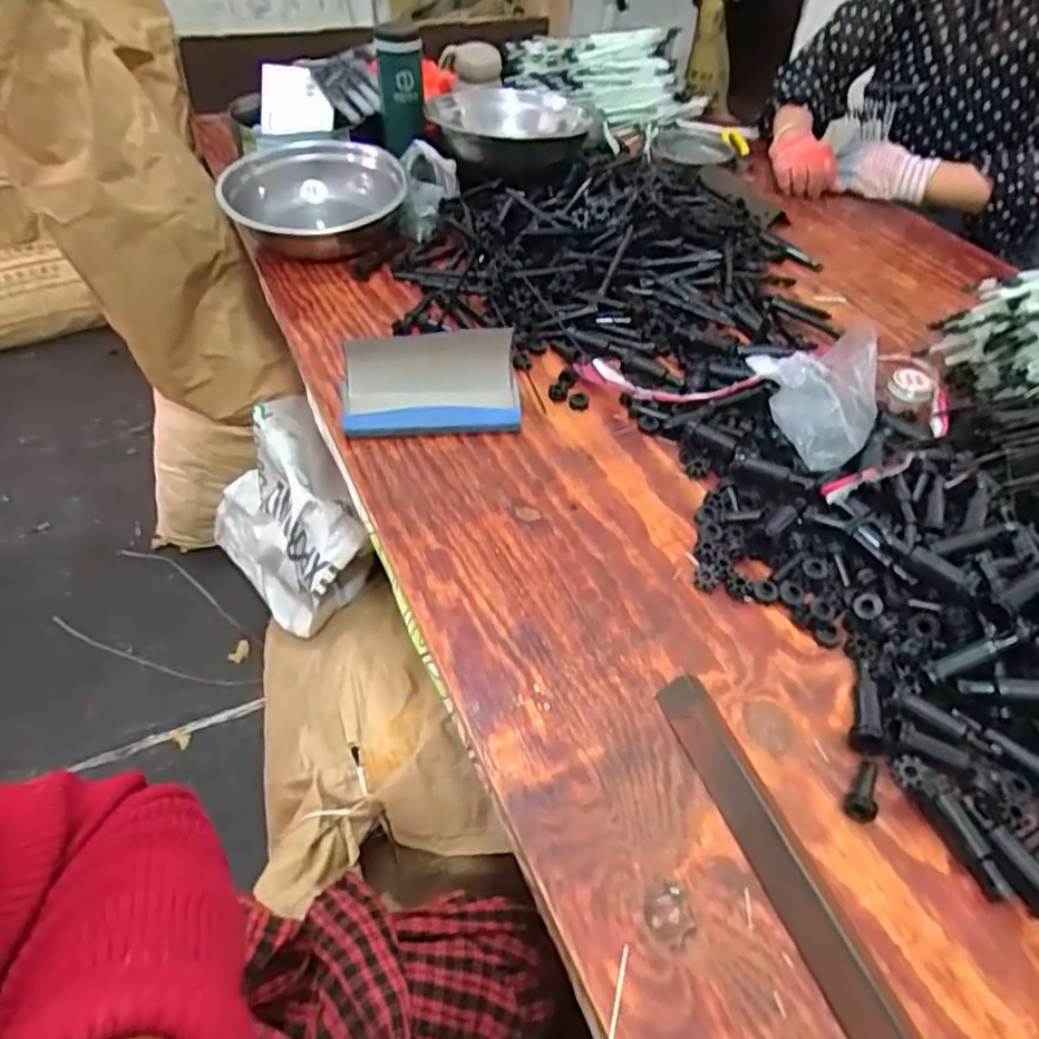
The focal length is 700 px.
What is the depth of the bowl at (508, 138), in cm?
92.3
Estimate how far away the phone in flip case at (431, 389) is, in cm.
65.3
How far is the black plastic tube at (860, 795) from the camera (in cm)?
42.9
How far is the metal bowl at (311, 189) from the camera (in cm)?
89.2
